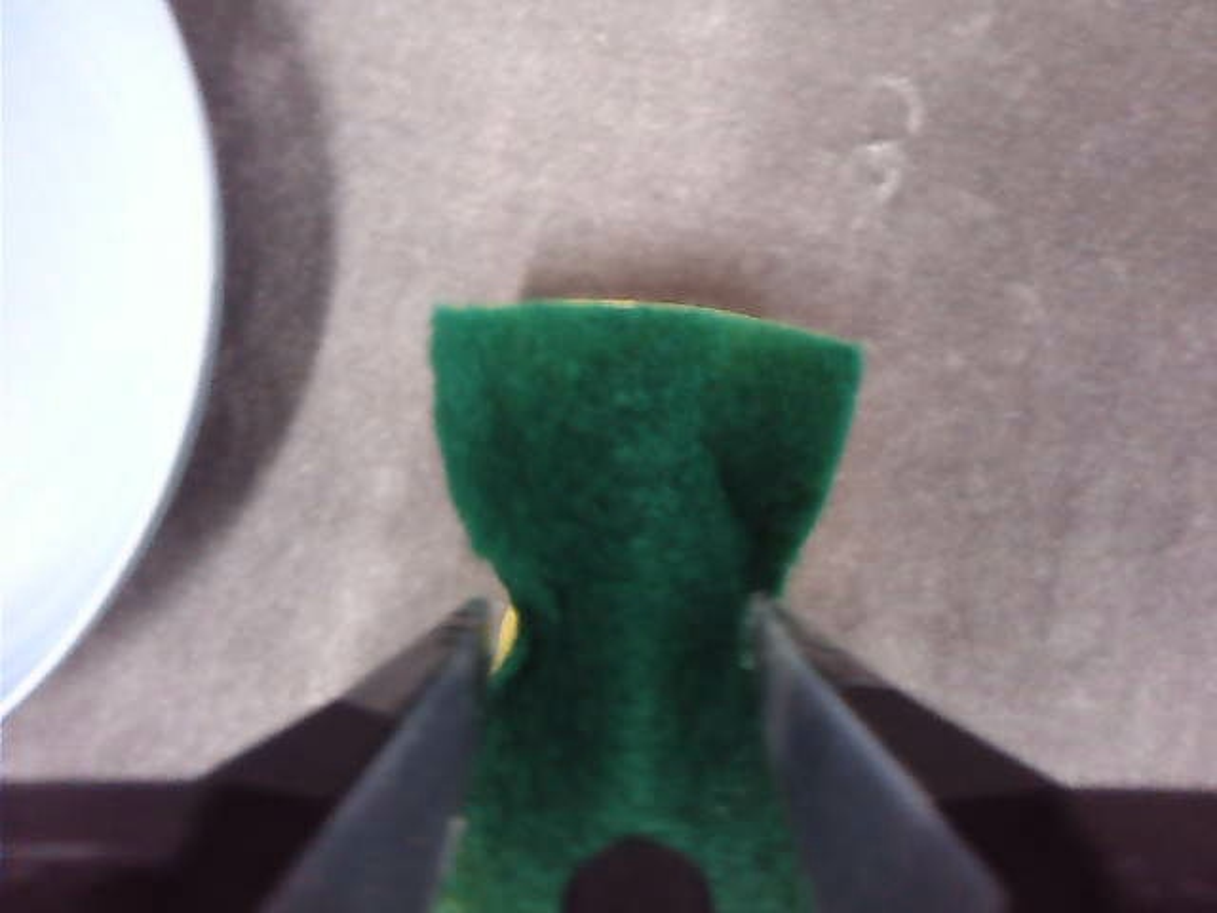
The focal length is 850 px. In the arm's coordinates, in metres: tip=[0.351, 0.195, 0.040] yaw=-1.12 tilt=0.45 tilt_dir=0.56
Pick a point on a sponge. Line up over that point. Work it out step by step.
Sponge: at (639, 455)
Where the gripper would land: (622, 619)
Error right in the picture: about 0.002 m
Error up in the picture: about 0.026 m
Picture right, in the arm's axes = (cos(yaw), sin(yaw)) = (cos(-1.12), sin(-1.12)) = (0.436, -0.900)
Picture up, in the arm's axes = (-sin(yaw), cos(yaw)) = (0.900, 0.436)
Move = error right * picture right + error up * picture up = 0.002 * (0.436, -0.900) + 0.026 * (0.900, 0.436) = (0.024, 0.010) m
Goal = tip + move = (0.351, 0.195) + (0.024, 0.010) = (0.375, 0.205) m
Length of the move = sqrt(0.024^2 + 0.010^2) = 0.026 m
Lined up before moving (within 0.02 m)? 0.026 >= 0.02, so no
